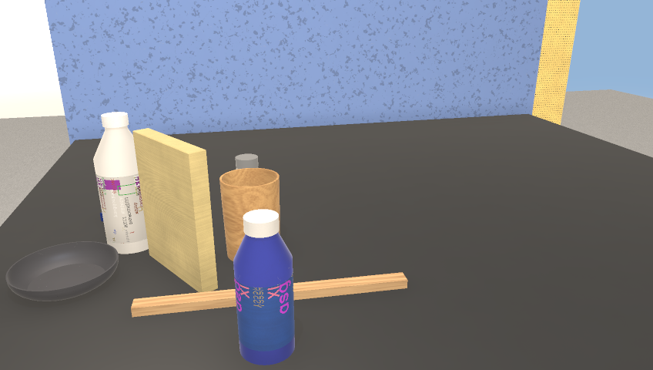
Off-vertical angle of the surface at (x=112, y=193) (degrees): 0 deg
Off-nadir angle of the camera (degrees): 70 deg
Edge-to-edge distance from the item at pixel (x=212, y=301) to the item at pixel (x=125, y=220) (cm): 12.9cm
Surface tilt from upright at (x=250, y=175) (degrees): 1 deg
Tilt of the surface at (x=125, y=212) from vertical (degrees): 0 deg
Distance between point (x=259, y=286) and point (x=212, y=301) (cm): 13.0cm
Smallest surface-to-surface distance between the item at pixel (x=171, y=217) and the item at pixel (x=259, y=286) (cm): 9.3cm
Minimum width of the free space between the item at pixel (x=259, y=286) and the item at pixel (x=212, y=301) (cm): 4.7cm
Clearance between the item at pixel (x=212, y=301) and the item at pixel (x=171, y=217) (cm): 1.0cm
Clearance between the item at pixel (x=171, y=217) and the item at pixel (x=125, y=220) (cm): 1.8cm
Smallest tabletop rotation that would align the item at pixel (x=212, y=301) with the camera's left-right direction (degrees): 11 deg
